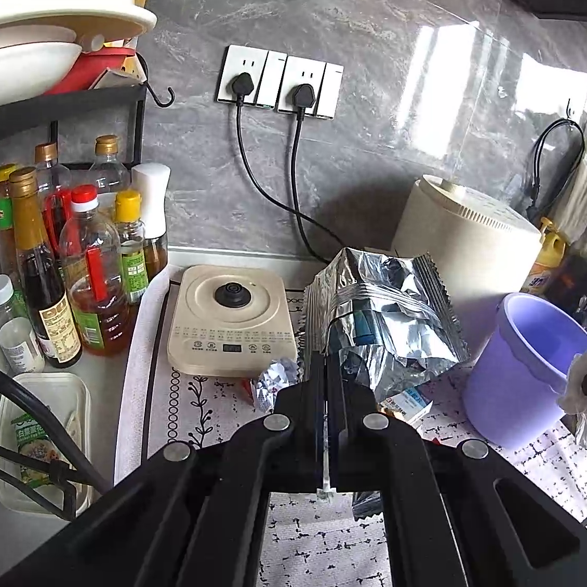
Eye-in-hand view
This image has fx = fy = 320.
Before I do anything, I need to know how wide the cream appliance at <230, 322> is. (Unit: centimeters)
16.9 centimeters
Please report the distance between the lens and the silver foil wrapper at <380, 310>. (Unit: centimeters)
12.8 centimeters
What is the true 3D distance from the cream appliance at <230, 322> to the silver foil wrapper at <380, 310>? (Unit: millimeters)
341 millimeters
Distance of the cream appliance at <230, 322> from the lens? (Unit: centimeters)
43.1 centimeters
